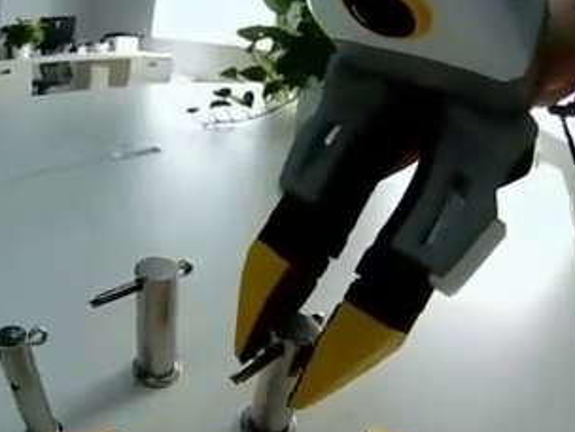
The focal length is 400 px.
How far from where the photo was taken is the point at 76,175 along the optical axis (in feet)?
1.332

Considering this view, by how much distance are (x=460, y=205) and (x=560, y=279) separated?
1.357 ft

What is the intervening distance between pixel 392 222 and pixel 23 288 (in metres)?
0.228

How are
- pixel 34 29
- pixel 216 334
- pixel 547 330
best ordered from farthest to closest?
pixel 34 29, pixel 547 330, pixel 216 334

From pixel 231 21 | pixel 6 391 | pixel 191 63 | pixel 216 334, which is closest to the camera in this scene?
pixel 6 391

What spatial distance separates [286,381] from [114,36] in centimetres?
402.9

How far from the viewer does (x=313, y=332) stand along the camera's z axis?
14.5cm

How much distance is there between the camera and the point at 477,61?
9.6cm

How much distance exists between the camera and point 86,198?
0.356 meters

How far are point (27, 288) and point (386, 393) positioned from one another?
23.4cm

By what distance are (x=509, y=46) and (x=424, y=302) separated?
0.083 meters

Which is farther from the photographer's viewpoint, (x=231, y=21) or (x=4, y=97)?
(x=231, y=21)

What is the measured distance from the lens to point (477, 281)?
356mm

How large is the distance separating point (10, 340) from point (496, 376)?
0.280 metres

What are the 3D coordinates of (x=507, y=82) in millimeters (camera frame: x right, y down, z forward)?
(64, -39, 98)

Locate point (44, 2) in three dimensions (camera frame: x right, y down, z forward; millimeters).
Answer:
(-3042, -2964, 4062)

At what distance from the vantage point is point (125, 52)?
322.9 centimetres

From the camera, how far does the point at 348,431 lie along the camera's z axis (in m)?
0.178

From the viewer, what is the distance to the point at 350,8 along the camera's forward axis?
10.4 cm

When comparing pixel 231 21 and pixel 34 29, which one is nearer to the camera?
pixel 34 29

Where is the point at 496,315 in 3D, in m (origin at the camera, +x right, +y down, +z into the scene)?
(0.182, 0.079, 0.305)

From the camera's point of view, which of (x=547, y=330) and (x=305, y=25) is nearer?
(x=547, y=330)

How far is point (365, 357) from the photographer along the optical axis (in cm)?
12.4
